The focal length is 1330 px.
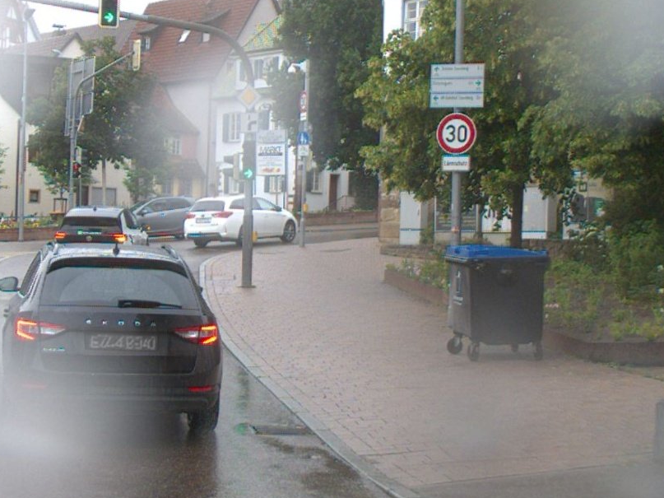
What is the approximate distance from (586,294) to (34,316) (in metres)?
11.1

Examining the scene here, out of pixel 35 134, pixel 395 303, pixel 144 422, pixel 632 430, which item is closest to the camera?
pixel 144 422

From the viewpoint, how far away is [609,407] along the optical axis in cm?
1180

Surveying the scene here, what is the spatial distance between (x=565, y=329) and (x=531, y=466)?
8.06 meters

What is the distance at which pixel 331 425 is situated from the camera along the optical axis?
11.5 m

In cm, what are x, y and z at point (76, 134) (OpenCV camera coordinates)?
(-932, -400, 4802)

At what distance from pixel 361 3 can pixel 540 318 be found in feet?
142

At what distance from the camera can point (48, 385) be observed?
9.57 metres

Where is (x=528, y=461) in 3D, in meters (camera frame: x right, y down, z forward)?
(1.38, 1.42, 9.50)

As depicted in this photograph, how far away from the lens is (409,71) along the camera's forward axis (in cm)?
2628

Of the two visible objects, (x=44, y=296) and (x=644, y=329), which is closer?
(x=44, y=296)

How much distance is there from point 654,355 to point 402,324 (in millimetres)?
5716

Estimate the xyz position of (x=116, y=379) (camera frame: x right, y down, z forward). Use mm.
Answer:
(-1579, 911, 9646)

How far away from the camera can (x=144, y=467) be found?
946 cm

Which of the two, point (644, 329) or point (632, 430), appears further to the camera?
point (644, 329)

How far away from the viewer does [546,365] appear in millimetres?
15419

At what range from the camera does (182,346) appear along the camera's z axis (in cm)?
975

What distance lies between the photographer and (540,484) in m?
8.57

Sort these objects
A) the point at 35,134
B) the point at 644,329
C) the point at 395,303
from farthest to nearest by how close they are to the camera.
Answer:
the point at 35,134
the point at 395,303
the point at 644,329

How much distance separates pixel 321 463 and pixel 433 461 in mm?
811

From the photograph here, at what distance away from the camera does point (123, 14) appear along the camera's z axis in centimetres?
2780

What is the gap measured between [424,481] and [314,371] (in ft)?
21.9

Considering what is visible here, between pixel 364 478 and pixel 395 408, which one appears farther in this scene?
pixel 395 408
